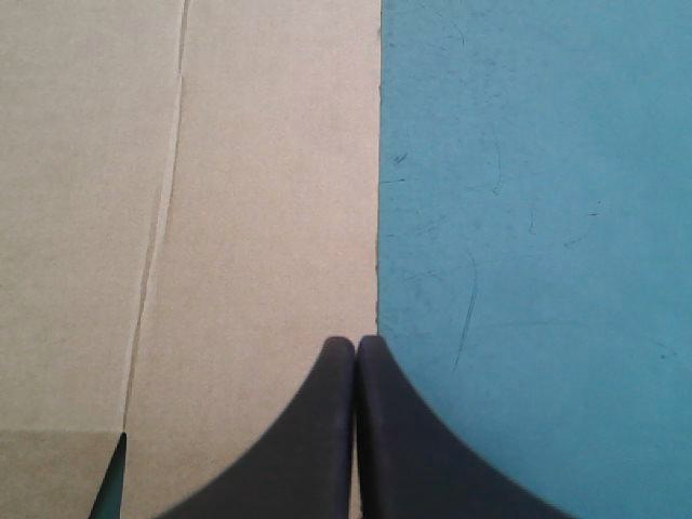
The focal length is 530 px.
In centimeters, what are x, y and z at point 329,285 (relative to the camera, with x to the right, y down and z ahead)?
(-0.7, 2.2, 22.6)

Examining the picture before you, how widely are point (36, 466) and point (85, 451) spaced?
19 mm

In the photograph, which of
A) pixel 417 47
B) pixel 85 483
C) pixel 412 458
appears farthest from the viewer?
pixel 417 47

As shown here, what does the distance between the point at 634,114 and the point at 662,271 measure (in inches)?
2.94

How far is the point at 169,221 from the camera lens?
237 millimetres

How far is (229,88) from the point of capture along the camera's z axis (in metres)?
0.259

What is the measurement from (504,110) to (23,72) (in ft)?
0.766

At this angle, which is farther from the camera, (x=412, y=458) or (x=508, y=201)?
(x=508, y=201)

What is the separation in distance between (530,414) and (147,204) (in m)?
0.183

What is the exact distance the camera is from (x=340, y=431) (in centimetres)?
8.1

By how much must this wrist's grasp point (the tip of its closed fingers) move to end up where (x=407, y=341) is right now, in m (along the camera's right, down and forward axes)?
(0.024, 0.012, 0.097)

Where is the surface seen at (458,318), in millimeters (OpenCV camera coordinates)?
(47, 35, 221)

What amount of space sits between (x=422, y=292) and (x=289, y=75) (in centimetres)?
12.4

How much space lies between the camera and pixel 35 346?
0.722 ft

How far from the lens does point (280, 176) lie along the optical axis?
0.798ft

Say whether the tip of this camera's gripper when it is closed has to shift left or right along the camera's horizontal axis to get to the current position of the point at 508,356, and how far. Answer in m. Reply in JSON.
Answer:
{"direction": "right", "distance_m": 0.064}

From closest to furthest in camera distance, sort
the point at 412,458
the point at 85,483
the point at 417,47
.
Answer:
the point at 412,458 → the point at 85,483 → the point at 417,47

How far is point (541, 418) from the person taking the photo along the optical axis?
0.682 feet

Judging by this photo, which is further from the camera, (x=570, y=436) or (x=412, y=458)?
(x=570, y=436)

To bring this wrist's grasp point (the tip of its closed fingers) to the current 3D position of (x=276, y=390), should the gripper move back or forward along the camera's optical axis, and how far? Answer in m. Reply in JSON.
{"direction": "forward", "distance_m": 0.090}

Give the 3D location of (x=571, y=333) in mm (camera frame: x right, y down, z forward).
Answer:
(92, 40, 218)

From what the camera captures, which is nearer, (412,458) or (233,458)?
(412,458)

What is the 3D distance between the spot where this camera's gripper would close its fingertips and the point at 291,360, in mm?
98

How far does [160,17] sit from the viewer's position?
0.892 feet

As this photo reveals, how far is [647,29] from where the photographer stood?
261mm

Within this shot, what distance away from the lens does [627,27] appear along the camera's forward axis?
0.262 metres

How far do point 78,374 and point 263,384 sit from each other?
2.94 inches
